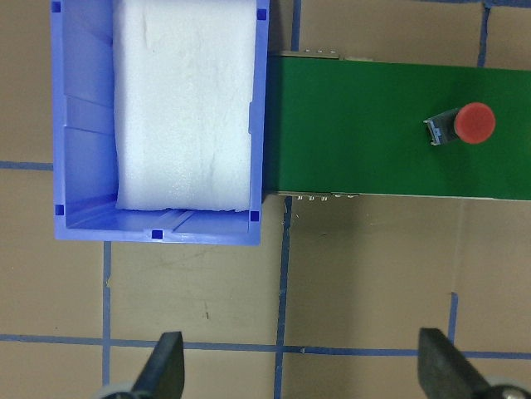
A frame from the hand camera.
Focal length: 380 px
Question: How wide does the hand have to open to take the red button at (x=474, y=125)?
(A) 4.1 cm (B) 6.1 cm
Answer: A

